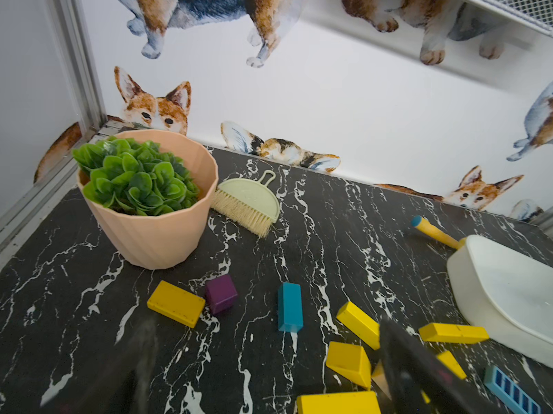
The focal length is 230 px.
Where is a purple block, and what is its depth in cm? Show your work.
Location: (221, 292)
Opposite edges: (206, 299), (234, 288)
Apparent span = √((234 − 206)² + (299 − 288)²) = 30 px
True span ≈ 3.4 cm
Depth = focal length × true span / apparent span = 230 × 3.4 / 30 = 26.1 cm
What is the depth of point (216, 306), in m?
0.27
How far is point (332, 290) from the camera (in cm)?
34.9
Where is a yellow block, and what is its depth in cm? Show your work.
Location: (170, 301)
Opposite edges: (153, 293), (200, 314)
Apparent span = √((200 − 153)² + (314 − 293)²) = 51 px
True span ≈ 6.0 cm
Depth = focal length × true span / apparent span = 230 × 6.0 / 51 = 27.1 cm
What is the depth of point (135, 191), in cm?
21.4
